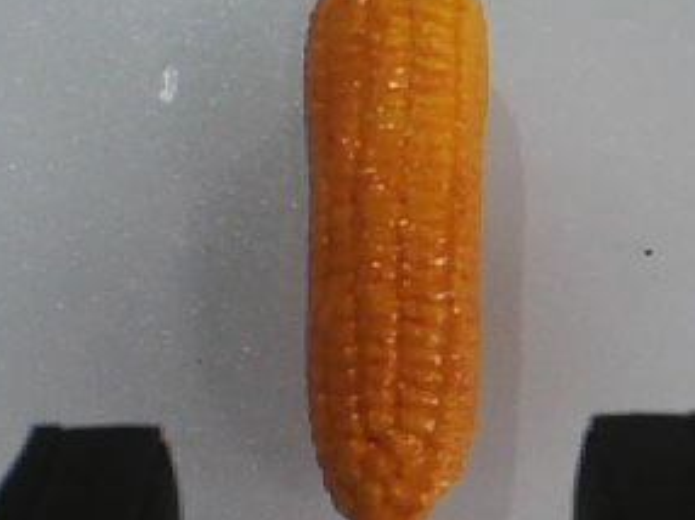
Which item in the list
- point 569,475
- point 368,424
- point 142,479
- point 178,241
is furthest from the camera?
point 178,241

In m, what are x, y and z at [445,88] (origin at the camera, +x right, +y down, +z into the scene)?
(0.022, -0.039, 0.267)

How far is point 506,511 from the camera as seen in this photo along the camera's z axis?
0.938 feet

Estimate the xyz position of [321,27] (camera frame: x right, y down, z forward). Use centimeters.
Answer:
(-0.6, -5.5, 27.9)

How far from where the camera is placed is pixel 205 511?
290 millimetres

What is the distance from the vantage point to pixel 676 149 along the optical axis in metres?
0.303

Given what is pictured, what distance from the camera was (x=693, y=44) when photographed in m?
0.309

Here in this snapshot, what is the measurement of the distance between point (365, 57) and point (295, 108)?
0.048 metres

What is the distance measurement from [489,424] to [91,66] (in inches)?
5.55

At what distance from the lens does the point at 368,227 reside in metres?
0.262

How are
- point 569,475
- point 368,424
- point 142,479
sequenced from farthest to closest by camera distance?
point 569,475, point 368,424, point 142,479

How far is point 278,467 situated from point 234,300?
4.3 cm

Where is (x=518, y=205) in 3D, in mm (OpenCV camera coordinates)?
(43, -14, 303)

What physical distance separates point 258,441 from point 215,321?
32 mm

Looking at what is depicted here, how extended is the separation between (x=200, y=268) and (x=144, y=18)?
2.85 inches

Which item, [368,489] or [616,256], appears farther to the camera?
[616,256]

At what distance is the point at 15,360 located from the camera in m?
0.303

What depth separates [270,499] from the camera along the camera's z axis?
0.953 feet

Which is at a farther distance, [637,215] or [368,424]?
[637,215]

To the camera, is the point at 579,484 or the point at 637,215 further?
the point at 637,215

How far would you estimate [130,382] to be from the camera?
0.299 meters

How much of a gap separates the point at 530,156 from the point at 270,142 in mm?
68

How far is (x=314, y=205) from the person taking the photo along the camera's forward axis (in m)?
0.274
